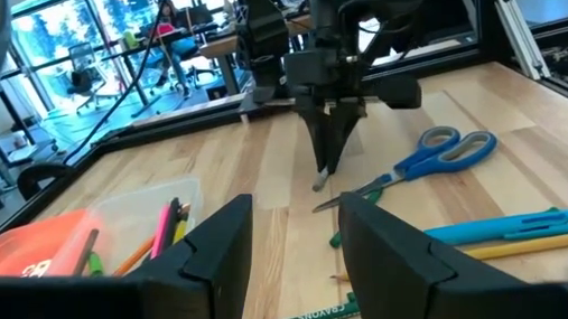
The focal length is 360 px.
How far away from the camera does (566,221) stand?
26.0 cm

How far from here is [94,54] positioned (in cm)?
413.7

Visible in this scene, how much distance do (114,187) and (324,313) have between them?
0.422 meters

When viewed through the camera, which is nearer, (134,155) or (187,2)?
(134,155)

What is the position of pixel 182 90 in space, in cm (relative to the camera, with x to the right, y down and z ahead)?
(-111.3, -75.6, 387.5)

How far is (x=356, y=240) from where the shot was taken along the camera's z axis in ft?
0.300

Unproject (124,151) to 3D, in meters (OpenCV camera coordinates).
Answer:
(-0.313, -0.015, 0.696)

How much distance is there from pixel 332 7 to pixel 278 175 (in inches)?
7.86

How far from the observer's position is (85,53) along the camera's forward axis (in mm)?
4138

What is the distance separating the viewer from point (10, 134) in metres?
3.630

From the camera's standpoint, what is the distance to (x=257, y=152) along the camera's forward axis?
52.1cm

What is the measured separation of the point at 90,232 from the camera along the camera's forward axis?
390mm

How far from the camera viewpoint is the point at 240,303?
86mm

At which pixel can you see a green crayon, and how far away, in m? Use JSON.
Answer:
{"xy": [313, 316], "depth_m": 0.248}

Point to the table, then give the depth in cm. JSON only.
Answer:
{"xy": [279, 172], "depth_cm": 45.2}

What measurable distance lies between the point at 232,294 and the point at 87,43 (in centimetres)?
485.1

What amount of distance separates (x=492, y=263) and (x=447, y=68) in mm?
426

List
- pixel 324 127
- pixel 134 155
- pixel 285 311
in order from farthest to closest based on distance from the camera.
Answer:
1. pixel 134 155
2. pixel 324 127
3. pixel 285 311
